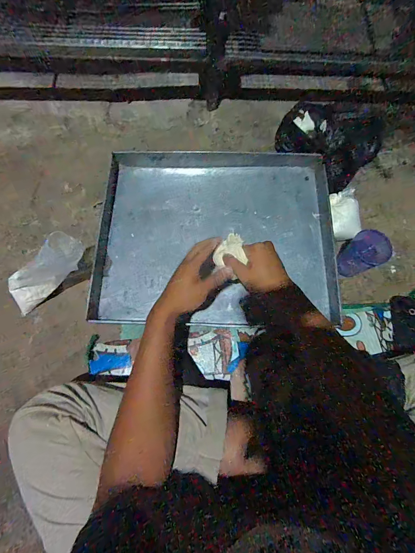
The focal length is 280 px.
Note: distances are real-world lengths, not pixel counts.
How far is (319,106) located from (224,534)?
86.5 centimetres

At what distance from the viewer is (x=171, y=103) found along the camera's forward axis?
80.6cm

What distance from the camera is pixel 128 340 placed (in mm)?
582

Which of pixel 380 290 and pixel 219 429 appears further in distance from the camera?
pixel 380 290

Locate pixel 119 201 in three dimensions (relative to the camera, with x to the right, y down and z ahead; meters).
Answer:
(-0.214, -0.182, 0.689)

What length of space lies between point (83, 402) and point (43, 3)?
87.6 cm

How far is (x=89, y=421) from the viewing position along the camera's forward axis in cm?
41.5

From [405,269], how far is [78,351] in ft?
2.554

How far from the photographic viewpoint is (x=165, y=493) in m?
0.376

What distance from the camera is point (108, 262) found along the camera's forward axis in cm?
64.1

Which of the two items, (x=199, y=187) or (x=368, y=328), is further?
(x=199, y=187)

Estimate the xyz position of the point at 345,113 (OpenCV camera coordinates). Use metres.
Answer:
(0.332, -0.393, 0.684)

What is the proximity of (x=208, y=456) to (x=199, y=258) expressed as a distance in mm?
307

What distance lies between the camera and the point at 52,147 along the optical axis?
0.762m

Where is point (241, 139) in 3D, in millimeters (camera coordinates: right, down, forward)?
(92, -372, 768)

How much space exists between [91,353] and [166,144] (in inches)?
23.11

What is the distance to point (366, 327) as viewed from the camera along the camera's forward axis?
0.608 metres

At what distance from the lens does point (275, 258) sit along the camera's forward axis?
0.507 m

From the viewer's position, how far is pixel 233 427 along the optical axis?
49.7 centimetres

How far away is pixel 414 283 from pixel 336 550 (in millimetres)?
539

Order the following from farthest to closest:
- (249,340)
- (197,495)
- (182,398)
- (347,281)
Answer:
(347,281)
(249,340)
(182,398)
(197,495)

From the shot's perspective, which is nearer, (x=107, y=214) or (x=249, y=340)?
(x=249, y=340)

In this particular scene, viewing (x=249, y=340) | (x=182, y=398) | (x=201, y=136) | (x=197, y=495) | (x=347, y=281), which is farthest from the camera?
(x=201, y=136)
